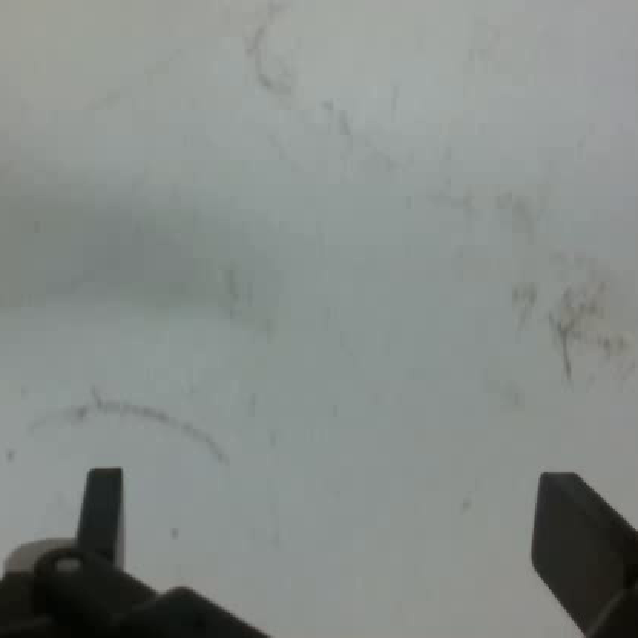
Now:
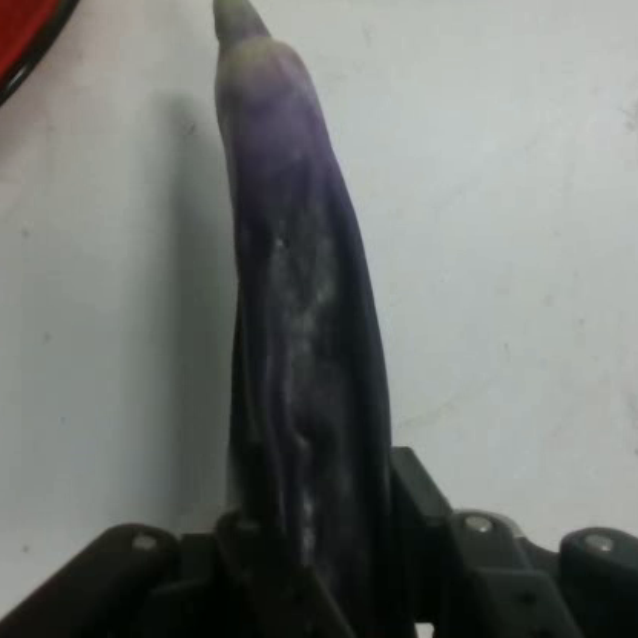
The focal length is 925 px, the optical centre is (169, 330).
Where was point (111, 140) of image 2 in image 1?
out of view
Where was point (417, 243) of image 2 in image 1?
[67, 148]
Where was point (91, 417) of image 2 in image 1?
out of view
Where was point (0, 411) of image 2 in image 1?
out of view
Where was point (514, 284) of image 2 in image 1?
[142, 186]
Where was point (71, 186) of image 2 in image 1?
out of view
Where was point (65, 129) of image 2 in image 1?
out of view
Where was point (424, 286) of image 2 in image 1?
[70, 183]
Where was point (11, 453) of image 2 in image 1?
out of view
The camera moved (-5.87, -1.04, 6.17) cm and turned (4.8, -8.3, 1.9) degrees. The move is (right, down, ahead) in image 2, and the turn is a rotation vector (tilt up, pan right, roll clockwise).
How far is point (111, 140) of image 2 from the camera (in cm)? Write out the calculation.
Same point in image 1: out of view, so can't triangulate
Depth ≈ 26.5 cm
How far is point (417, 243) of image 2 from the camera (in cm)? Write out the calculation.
Same point in image 1: (67, 148)
Lens distortion: small
Without the rotation = (67, 148) rotated by (-4.8, 8.3, -1.9) degrees = (197, 229)
Shift in x = 197 − 417 = -220 px
Pixels from centre = 197 − 169 = 28 px
Depth = (focal length × move right − pixels from centre × move ahead) / shift = (925 × (-5.87) − 28 × 6.17) / (-220) = (-5429.75 − 172.76) / (-220) = -5602.51 / (-220) = 25.5 cm
